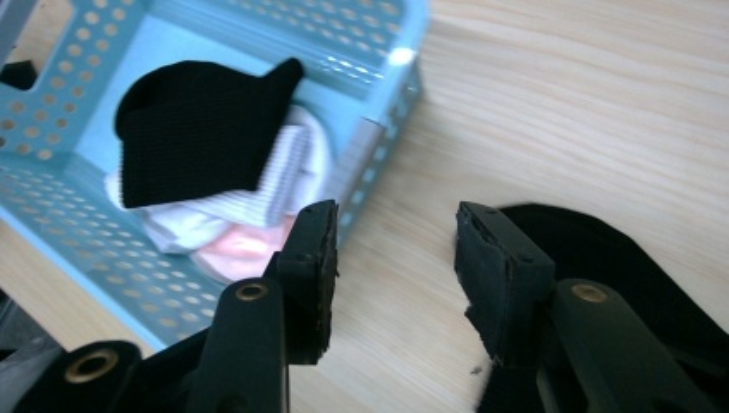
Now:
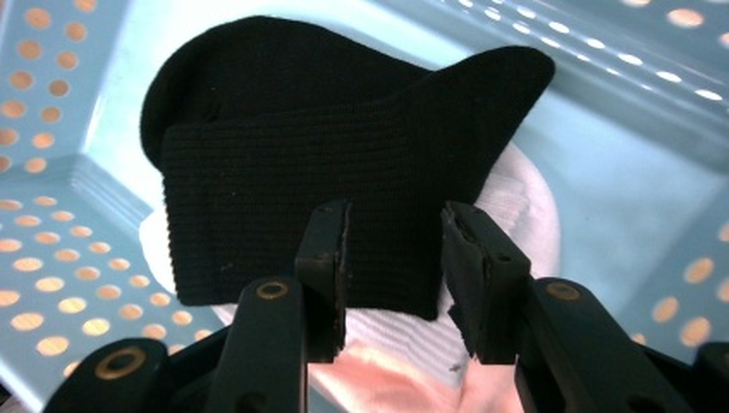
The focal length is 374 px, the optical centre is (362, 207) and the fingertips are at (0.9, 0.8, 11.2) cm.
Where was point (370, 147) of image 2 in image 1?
[229, 115]
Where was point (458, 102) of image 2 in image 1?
[272, 90]
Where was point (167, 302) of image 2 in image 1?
[116, 227]
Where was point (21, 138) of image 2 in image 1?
[40, 134]
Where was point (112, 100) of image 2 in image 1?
[100, 118]
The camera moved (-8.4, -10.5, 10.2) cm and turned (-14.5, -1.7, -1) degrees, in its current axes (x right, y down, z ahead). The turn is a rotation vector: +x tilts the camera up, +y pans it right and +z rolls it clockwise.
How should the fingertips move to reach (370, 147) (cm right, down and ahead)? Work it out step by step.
In image 1: (229, 115)
Lens distortion: small
With the camera's turn undone = (229, 115) rotated by (14.5, 1.7, 1) degrees = (231, 5)
Parallax in y = 5 - 147 = -142 px
Pixels from centre = 5 - 207 = -202 px
Depth = (focal length · move down - pixels from centre · move ahead) / parallax = (374 · (-10.5) - (-202) · 10.2) / (-142) = (-3927 - (-2060.4)) / (-142) = -1866.6 / (-142) = 13.1 cm
Right of the camera = (x - centre x) · depth / focal length = (370 - 362) · 13.1 / 374 = 0.3 cm
Down from the camera = (y - centre y) · depth / focal length = (147 - 207) · 13.1 / 374 = -2.1 cm
From the fingertips = (right, down, depth) - fingertips = (0.3, -2.1, 13.1) - (0.9, 0.8, 11.2) = (-0.6, -2.9, 1.9) cm
Is that point where the fingertips would close? no
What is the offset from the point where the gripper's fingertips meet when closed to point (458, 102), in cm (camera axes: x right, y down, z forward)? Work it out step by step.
In image 1: (272, 90)
Lens distortion: small
With the camera's turn undone = (272, 90) rotated by (14.5, 1.7, 1) degrees = (277, -26)
Parallax in x = 277 - 458 = -181 px
Pixels from centre = 277 - 362 = -85 px
Depth = (focal length · move right - pixels from centre · move ahead) / parallax = (374 · (-8.4) - (-85) · 10.2) / (-181) = (-3141.6 - (-867)) / (-181) = -2274.6 / (-181) = 12.6 cm
Right of the camera = (x - centre x) · depth / focal length = (458 - 362) · 12.6 / 374 = 3.2 cm
Down from the camera = (y - centre y) · depth / focal length = (102 - 207) · 12.6 / 374 = -3.5 cm
From the fingertips = (right, down, depth) - fingertips = (3.2, -3.5, 12.6) - (0.9, 0.8, 11.2) = (2.3, -4.3, 1.4) cm
Is that point where the fingertips would close? no
